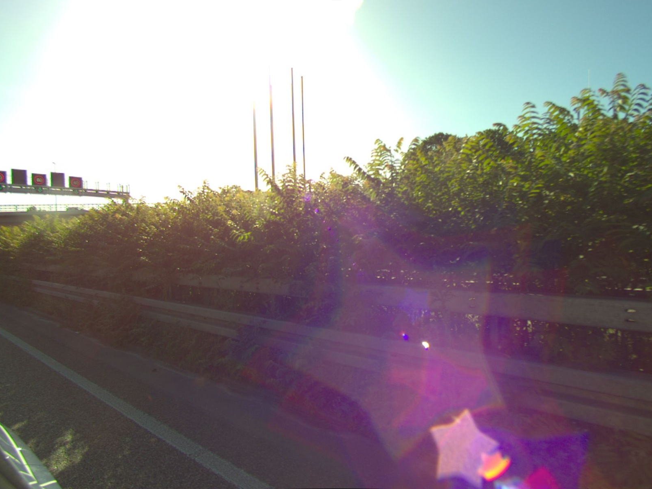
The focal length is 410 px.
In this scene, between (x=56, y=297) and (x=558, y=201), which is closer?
(x=558, y=201)

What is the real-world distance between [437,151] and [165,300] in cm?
639

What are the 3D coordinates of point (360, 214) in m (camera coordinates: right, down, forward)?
(0.36, -0.29, 4.09)

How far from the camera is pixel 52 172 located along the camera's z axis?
157ft

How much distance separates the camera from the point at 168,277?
6.29 metres

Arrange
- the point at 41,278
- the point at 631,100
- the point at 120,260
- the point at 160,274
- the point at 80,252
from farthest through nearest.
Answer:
the point at 41,278, the point at 80,252, the point at 120,260, the point at 160,274, the point at 631,100

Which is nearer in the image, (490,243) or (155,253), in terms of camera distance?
(490,243)

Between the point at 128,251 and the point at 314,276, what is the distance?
502 cm

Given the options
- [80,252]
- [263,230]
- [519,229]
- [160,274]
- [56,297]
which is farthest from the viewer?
[56,297]

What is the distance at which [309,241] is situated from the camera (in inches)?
168

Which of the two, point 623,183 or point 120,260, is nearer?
point 623,183

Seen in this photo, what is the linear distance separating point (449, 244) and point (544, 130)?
46.6 inches

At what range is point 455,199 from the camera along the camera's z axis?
3.33 m

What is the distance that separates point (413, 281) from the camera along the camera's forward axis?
367cm

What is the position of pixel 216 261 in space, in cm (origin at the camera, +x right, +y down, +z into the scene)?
(-153, 23, 576)

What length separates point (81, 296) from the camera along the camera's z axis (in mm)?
8674

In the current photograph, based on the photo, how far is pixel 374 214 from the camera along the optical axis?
3980mm

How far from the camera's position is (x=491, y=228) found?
3.10 metres

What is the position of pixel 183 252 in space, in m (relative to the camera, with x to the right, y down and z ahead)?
(-2.23, 0.12, 6.48)

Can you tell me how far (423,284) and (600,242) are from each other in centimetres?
140

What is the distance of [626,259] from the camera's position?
98.8 inches

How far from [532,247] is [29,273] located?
13.4m

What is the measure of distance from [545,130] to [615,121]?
2.03ft
